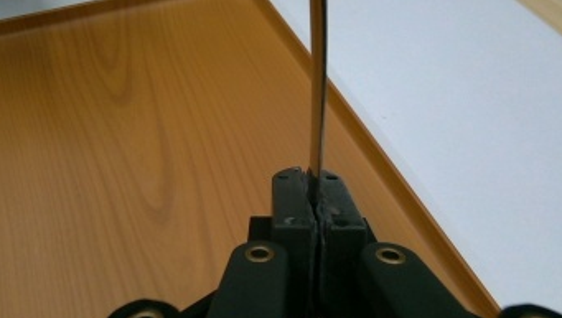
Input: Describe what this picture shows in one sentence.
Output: A black gripper holds a thin, shiny, upright object over a brown wood-grain tray resting on a white surface.
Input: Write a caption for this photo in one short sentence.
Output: A black gripper grasps a slim shiny object above a wood-grain tray.
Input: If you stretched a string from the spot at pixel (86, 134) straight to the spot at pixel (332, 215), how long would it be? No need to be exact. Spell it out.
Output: twenty-two centimetres
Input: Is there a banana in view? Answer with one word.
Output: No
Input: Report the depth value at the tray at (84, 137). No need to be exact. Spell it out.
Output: twenty-four centimetres
